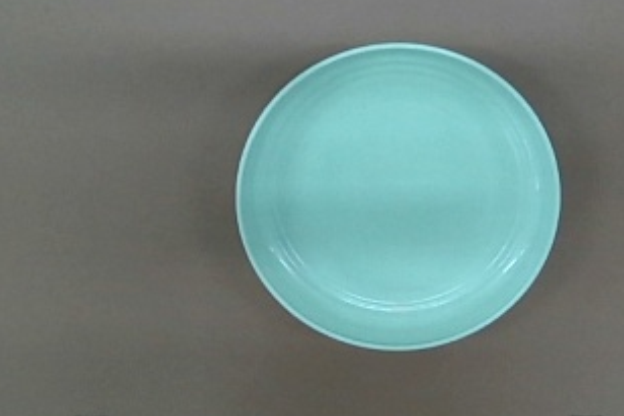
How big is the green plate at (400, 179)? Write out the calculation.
Real span ≈ 19.6 cm
Opposite edges: (238, 196), (558, 196)
Apparent span = 558 − 238 = 320 px
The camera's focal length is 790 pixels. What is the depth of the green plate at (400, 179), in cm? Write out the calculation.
Distance = focal length × real span ÷ apparent span = 790 × 19.6 ÷ 320 = 48.4 cm
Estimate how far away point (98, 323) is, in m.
0.526
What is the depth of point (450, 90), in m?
0.485
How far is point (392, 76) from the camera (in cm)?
48.2
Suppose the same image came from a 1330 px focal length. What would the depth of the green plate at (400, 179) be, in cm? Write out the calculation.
Distance = focal length × real span ÷ apparent span = 1330 × 19.6 ÷ 320 = 81.5 cm
